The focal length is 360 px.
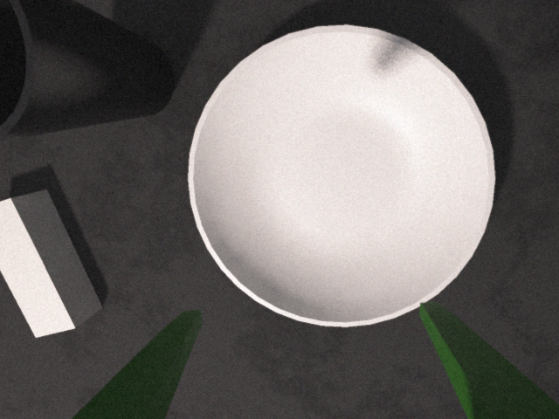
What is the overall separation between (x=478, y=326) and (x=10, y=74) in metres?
0.297

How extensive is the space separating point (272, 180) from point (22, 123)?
12.8 cm

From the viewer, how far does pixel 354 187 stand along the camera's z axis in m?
0.218

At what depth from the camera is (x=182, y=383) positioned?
0.948ft

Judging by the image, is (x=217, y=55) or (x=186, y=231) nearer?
(x=217, y=55)

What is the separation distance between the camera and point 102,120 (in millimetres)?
182

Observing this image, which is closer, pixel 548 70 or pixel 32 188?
pixel 548 70

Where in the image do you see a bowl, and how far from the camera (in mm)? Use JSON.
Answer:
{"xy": [341, 175], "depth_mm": 218}

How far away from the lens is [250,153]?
8.71 inches

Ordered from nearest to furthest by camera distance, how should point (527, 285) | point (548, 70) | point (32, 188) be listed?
point (548, 70)
point (527, 285)
point (32, 188)

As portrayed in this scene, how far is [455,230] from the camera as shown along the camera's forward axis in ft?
0.637

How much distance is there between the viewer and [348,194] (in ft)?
0.720

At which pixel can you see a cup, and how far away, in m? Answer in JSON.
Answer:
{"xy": [60, 74], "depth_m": 0.135}

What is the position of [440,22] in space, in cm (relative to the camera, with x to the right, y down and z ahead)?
(8.8, -10.2, 18.9)

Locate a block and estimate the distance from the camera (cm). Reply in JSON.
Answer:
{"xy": [38, 262], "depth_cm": 25.1}

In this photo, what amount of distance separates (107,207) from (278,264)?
0.128 metres

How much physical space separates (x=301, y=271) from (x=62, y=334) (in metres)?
0.208

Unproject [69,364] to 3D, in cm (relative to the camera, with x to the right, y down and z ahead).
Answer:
(-17.0, 12.6, 30.7)

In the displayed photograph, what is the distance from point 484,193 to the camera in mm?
178

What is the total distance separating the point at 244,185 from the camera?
0.227m
